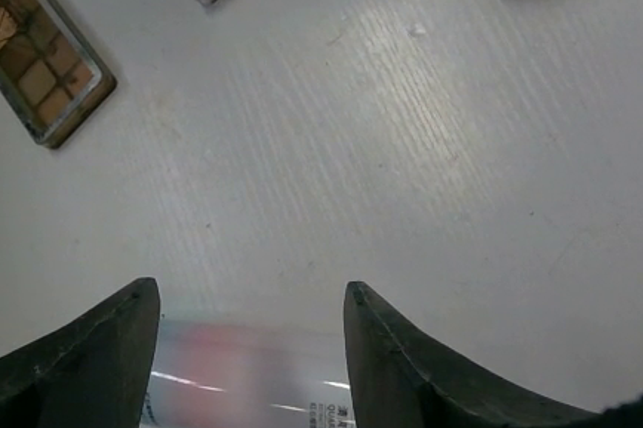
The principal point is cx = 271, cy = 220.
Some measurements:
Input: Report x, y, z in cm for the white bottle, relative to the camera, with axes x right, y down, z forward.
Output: (-1.4, 5.9, 21.5)
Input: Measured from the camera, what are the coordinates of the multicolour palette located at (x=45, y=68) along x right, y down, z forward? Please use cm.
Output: (-11.7, -7.9, 29.9)
